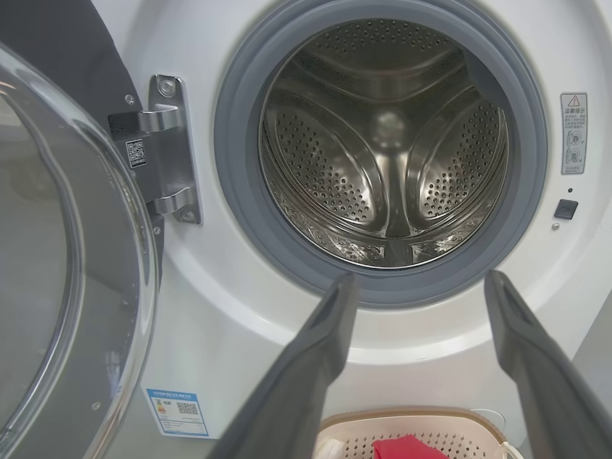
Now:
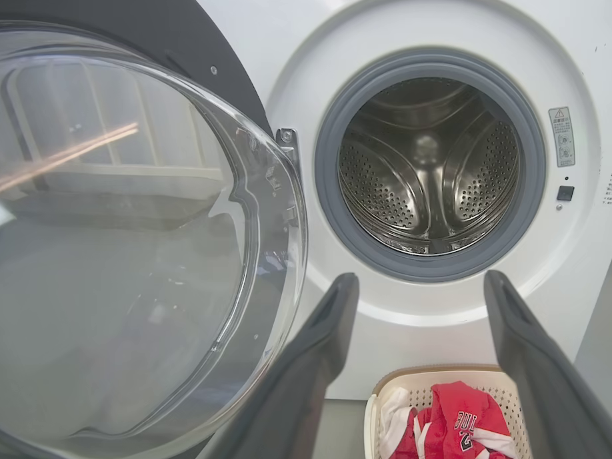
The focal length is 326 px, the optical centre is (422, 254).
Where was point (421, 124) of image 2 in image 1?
[385, 97]
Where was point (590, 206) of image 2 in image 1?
[595, 229]
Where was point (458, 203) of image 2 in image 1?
[423, 198]
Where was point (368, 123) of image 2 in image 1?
[315, 86]
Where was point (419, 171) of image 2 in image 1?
[379, 155]
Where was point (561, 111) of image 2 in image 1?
[577, 98]
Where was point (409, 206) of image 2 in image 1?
[363, 196]
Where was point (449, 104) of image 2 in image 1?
[422, 75]
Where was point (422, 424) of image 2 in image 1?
out of view
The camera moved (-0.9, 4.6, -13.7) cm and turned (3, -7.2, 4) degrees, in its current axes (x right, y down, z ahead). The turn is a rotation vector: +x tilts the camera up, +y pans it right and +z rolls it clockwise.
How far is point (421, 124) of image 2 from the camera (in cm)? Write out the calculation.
Match in image 1: (385, 97)
Lens distortion: small
With the camera's turn undone = (385, 97) rotated by (-3, 7.2, -4) degrees = (417, 120)
Parallax in x = 417 - 421 = -4 px, too small to triangulate
Estimated depth ~ 77.3 cm
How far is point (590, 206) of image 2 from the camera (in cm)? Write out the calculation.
Match in image 1: (595, 229)
Lens distortion: small
With the camera's turn undone = (595, 229) rotated by (-3, 7.2, -4) degrees = (649, 230)
Parallax in x = 649 - 590 = 59 px
Pixels from centre = 649 - 422 = 227 px
Depth = (focal length * move right - pixels from centre * move ahead) / parallax = (326 * (-0.9) - 227 * (-13.7)) / 59 = (-293.4 - (-3109.9)) / 59 = 2816.5 / 59 = 47.7 cm
